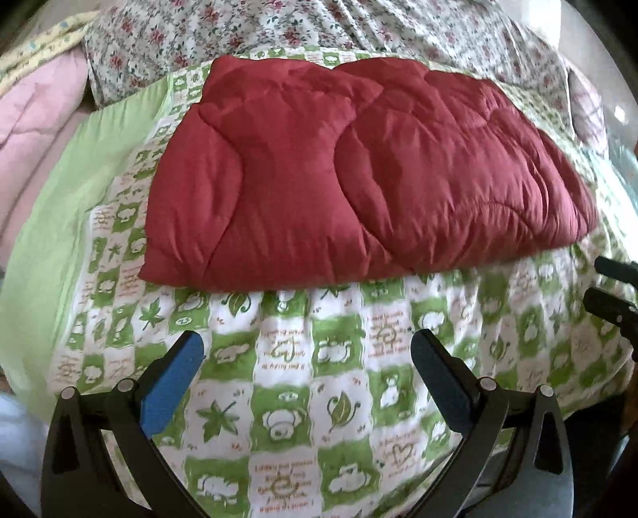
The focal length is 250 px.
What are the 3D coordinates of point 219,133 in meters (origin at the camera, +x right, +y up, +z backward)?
(-0.073, 0.103, -0.171)

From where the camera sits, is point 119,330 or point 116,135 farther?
point 116,135

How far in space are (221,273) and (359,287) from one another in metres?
0.11

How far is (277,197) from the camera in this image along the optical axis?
143 millimetres

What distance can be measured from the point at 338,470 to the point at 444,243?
0.539 feet

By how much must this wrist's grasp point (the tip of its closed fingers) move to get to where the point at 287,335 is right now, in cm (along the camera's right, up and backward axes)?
(-1.5, -2.0, -4.3)

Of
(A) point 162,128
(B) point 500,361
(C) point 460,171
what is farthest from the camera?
(A) point 162,128

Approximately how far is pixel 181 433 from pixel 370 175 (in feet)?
0.66

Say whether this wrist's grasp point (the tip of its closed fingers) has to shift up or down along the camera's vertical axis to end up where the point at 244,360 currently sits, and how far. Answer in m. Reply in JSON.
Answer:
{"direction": "down", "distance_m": 0.035}

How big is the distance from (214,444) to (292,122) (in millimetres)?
222

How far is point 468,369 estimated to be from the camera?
70 millimetres

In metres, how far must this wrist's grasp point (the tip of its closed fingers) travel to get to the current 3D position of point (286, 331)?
0.05

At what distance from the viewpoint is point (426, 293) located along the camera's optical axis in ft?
0.62

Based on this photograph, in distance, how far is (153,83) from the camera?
41.1 cm

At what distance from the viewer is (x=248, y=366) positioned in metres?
0.15

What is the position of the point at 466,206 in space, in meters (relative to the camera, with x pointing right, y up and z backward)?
(0.105, 0.036, -0.135)

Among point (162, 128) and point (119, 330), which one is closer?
point (119, 330)

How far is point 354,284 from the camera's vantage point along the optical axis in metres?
0.20

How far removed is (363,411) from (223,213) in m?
0.16

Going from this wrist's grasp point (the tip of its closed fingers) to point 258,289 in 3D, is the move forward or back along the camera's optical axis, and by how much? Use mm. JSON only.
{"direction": "forward", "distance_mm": 35}

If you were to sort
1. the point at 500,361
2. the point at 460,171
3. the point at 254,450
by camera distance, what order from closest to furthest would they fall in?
1. the point at 254,450
2. the point at 460,171
3. the point at 500,361

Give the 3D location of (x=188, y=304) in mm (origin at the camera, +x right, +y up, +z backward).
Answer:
(-97, -36, -181)

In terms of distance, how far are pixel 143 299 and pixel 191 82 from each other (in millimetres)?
530

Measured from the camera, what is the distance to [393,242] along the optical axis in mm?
143

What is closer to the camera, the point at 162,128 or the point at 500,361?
the point at 500,361

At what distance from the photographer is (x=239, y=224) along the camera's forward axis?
14.4cm

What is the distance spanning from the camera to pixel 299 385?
0.15 meters
